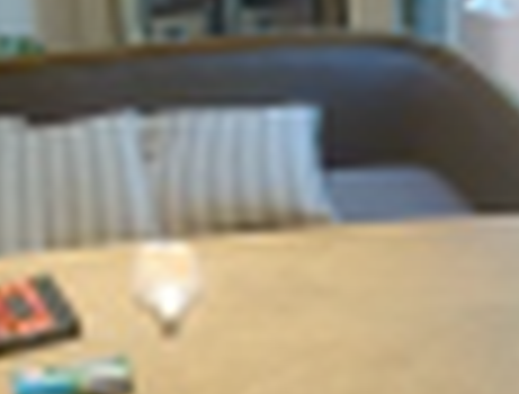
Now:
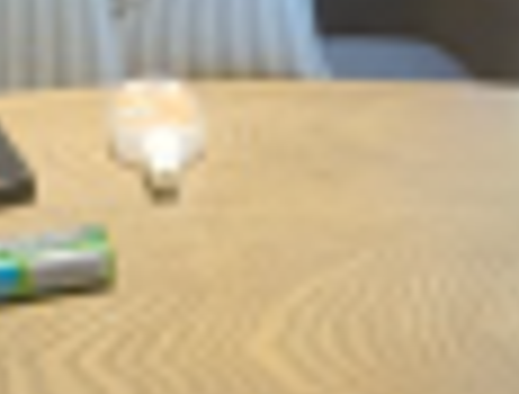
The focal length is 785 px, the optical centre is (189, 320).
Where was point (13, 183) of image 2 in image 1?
[66, 325]
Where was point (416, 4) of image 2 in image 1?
[409, 131]
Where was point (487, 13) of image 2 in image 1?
[469, 136]
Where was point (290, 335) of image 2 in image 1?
out of view
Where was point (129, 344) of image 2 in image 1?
out of view
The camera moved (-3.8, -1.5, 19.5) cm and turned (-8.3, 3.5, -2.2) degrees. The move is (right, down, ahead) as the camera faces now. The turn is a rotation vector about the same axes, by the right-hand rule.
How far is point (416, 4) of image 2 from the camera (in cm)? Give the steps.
Match in image 1: (409, 131)
Lens distortion: too large to triangulate
Estimated depth ≈ 139.2 cm
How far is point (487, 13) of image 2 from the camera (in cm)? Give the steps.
Match in image 1: (469, 136)
Lens distortion: too large to triangulate
Estimated depth ≈ 123.2 cm
